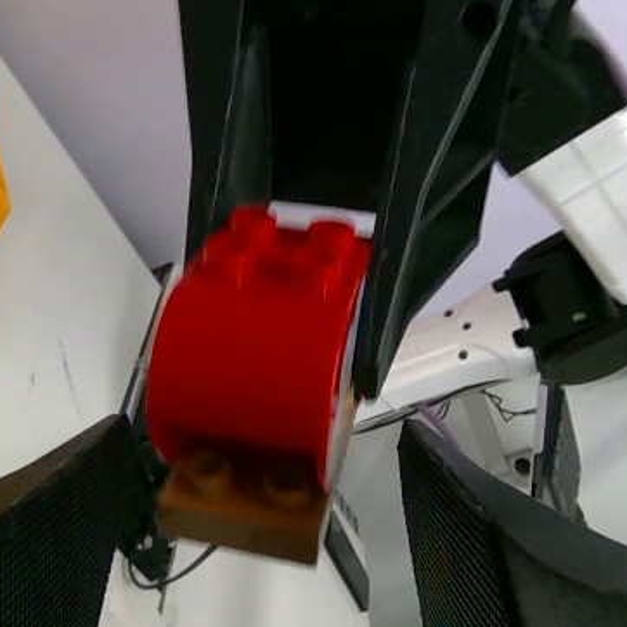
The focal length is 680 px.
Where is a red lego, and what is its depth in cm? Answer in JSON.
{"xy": [246, 388], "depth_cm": 10.8}
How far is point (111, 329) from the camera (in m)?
0.64
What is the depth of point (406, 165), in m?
0.14
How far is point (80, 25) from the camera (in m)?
0.64
